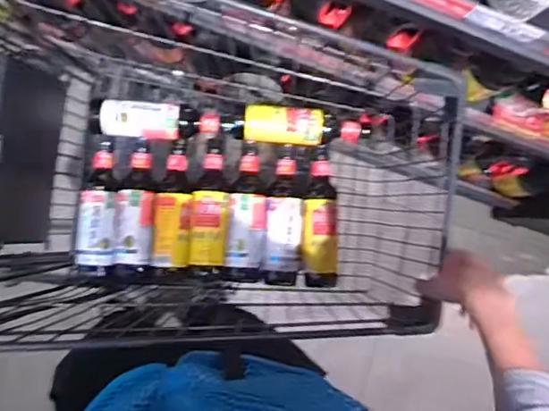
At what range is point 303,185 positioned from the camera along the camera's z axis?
0.984 meters

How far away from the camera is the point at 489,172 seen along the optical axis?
4.088 ft

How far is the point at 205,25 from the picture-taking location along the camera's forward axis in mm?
949

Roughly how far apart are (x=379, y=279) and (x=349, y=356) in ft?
1.745

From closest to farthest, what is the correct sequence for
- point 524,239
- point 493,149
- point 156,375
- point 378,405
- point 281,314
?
point 156,375 < point 281,314 < point 493,149 < point 378,405 < point 524,239

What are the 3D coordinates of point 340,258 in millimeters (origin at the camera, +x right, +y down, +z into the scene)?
(120, 97, 994)

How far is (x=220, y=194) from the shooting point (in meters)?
0.955

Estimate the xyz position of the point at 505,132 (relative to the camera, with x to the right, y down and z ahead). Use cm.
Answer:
(42.6, -13.4, 100.2)

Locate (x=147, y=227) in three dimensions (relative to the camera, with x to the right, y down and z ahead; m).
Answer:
(-0.220, 0.038, 0.943)

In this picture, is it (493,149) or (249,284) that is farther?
(493,149)

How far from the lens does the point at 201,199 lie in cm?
94.6

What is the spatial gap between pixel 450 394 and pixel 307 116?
84.0 centimetres

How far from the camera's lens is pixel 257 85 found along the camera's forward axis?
1012 millimetres

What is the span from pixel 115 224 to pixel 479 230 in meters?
1.136

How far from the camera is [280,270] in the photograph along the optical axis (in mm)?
964

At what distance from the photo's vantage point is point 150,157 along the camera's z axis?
959 mm

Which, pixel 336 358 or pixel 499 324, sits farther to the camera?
pixel 336 358

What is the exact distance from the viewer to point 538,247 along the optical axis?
1.574 metres

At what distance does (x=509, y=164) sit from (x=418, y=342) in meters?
0.503

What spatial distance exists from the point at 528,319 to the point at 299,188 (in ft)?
3.444

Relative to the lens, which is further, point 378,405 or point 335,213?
point 378,405

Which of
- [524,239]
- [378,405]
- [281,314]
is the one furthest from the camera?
[524,239]

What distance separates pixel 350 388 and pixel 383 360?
0.111 metres
